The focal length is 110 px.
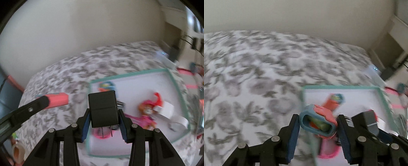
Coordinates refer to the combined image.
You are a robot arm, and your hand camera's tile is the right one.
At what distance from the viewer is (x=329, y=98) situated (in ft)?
0.774

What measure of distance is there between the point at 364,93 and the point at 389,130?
0.524 ft

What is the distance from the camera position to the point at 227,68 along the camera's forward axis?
0.283 metres

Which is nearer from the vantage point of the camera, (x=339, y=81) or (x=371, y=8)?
(x=339, y=81)

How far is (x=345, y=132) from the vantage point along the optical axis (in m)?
0.082

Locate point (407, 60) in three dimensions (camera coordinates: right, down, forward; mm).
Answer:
(394, -95, 308)

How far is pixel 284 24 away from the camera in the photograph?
0.457 meters

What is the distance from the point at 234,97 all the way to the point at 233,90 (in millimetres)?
21

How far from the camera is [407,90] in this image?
39.9 cm

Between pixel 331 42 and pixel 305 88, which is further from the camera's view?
pixel 331 42

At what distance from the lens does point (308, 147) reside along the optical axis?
22.0cm

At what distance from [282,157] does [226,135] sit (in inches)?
8.44

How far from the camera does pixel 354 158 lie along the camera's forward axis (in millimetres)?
57

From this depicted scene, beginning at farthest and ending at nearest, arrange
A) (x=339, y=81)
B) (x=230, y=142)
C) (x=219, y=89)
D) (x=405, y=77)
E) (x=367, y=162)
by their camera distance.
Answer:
(x=405, y=77) > (x=339, y=81) > (x=219, y=89) > (x=230, y=142) > (x=367, y=162)

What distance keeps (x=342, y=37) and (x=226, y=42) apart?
0.540 meters

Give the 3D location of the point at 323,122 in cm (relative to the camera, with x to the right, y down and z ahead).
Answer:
(1.7, 3.8, 10.5)

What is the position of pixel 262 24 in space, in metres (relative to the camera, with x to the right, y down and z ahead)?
(-0.197, -0.259, 0.435)

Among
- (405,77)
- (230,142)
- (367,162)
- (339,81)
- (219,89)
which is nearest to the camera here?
(367,162)

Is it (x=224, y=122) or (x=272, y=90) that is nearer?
(x=224, y=122)

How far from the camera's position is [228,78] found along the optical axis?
0.269 m

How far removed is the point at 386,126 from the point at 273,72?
0.395 m

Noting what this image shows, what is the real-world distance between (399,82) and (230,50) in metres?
0.737

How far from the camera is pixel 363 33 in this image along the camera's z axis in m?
0.516
